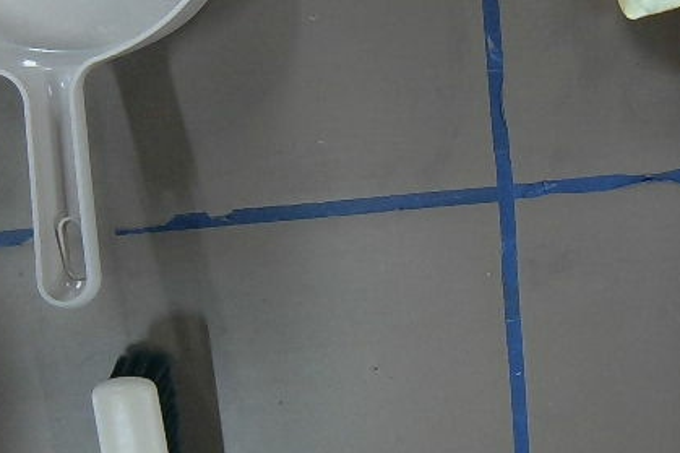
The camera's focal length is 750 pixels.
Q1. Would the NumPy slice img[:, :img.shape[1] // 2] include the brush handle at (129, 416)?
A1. yes

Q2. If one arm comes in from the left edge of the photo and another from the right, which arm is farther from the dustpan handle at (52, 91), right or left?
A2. right

